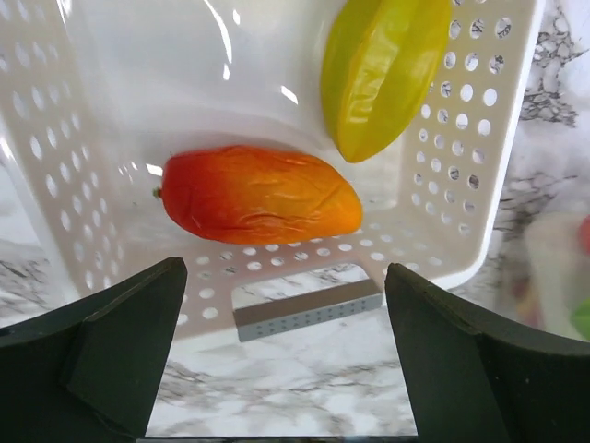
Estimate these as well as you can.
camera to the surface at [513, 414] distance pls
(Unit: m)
0.061
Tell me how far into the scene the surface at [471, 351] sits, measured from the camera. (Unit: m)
0.074
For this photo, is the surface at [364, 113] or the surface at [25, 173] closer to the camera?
surface at [25, 173]
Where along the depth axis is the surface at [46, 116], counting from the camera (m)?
0.147
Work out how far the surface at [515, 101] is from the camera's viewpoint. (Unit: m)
0.166
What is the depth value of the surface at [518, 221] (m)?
0.323
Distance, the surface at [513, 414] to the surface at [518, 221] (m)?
0.310
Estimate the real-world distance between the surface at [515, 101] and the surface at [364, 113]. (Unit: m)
0.069
